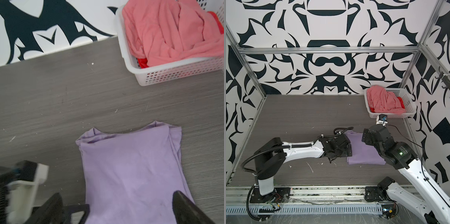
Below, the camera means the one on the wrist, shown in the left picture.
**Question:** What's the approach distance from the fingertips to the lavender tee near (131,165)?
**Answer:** Approximately 19.1cm.

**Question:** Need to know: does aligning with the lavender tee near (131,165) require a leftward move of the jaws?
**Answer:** No.

